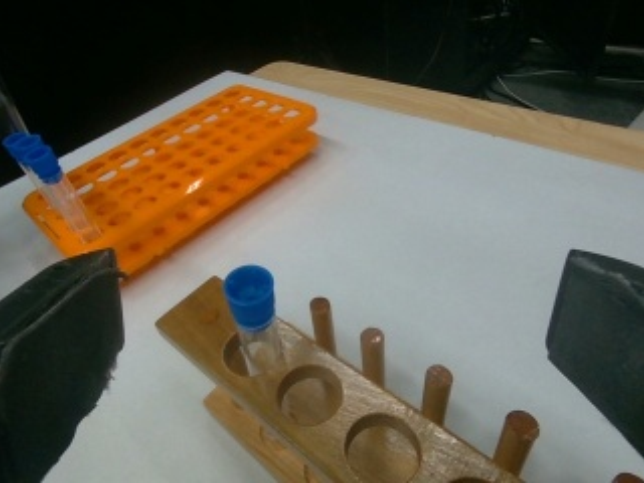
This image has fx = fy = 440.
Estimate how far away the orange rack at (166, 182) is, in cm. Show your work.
Actual size ~ 23.8 cm
Edges: (59, 246), (310, 106)
Size in pixels = sqrt((310 - 59)**2 + (246 - 106)**2) = 287 px
Depth = focal length * actual size / size in pixels = 440 * 23.8 / 287 = 36.5 cm
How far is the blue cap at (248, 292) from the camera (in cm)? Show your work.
Actual size ~ 2.1 cm
Edges: (246, 266), (253, 330)
Size in pixels = sqrt((253 - 246)**2 + (330 - 266)**2) = 64 px
Depth = focal length * actual size / size in pixels = 440 * 2.1 / 64 = 14.4 cm
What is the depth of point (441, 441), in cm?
13.3
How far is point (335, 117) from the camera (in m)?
0.476
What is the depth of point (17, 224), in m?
0.426
